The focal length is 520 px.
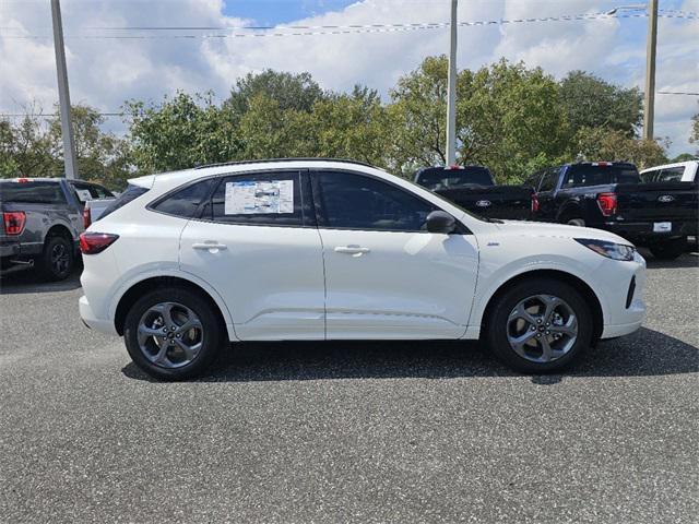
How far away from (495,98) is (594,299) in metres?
21.6

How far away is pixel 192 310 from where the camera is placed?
4.05m

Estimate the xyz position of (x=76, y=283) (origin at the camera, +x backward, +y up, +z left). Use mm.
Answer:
(-8891, -366, 4682)

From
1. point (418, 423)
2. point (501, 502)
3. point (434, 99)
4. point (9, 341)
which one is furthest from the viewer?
point (434, 99)

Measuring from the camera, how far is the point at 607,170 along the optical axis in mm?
10055

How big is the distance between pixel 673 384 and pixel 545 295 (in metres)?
1.09

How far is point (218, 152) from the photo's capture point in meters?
16.6

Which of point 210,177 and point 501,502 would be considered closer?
point 501,502

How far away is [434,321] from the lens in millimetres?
3998

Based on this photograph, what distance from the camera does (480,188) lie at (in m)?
8.83

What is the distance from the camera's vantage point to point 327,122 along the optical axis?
2616cm

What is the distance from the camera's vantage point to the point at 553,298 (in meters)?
3.98

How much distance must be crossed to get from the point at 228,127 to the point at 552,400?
1620 cm

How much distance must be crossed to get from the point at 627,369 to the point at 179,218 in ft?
12.3

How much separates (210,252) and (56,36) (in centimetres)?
1344

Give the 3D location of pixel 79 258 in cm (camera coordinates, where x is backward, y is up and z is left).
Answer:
(-1026, 8, 536)

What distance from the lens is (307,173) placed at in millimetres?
4172

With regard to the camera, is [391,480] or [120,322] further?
[120,322]

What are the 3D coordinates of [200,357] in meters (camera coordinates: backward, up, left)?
(-4.06, -0.75, 1.17)

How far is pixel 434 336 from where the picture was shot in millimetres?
4051

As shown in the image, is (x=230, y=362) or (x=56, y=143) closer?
(x=230, y=362)

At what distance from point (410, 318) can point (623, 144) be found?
23.5 meters

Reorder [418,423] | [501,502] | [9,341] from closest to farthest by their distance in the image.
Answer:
[501,502] < [418,423] < [9,341]
